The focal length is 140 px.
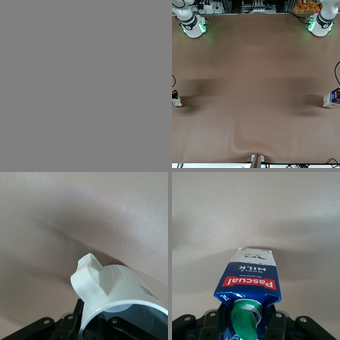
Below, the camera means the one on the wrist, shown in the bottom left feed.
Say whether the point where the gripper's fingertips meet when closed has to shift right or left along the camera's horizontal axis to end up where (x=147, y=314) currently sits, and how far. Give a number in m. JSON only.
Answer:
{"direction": "right", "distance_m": 0.072}

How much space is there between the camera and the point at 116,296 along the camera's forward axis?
3.87 inches

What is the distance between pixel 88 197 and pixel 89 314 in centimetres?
16.3

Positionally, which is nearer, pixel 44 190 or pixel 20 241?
pixel 44 190

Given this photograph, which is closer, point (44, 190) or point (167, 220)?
point (167, 220)

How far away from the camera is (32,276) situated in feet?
0.828

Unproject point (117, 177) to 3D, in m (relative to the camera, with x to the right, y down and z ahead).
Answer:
(0.047, -0.109, 0.184)

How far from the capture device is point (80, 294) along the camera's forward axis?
0.353 ft

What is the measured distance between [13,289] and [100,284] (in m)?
0.207

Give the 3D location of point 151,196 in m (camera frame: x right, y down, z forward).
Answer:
(0.092, -0.082, 0.179)

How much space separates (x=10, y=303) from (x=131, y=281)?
25.1 centimetres

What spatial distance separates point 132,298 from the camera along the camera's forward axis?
0.094 m

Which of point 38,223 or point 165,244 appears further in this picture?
point 38,223

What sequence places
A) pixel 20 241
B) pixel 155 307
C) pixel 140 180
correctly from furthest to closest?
pixel 20 241 > pixel 140 180 > pixel 155 307

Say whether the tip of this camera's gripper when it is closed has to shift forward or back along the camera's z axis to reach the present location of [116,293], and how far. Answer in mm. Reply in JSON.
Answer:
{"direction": "back", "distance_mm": 60}

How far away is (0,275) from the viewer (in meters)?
0.268

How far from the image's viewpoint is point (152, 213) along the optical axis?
18.3cm

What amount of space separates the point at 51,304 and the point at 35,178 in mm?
213

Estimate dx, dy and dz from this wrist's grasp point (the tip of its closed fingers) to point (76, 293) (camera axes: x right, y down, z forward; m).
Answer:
(-0.014, 0.007, 0.077)

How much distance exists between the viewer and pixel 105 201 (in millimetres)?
195

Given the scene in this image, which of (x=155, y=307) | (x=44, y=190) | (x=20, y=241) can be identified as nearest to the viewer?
(x=155, y=307)

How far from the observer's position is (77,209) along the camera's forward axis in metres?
0.207

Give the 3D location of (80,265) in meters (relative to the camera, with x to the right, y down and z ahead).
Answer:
(-0.003, 0.010, 0.145)

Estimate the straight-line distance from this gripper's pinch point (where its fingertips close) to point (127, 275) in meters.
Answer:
0.063

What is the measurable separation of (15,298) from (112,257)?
0.674ft

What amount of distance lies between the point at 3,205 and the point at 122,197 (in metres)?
0.192

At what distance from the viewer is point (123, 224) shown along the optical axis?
196mm
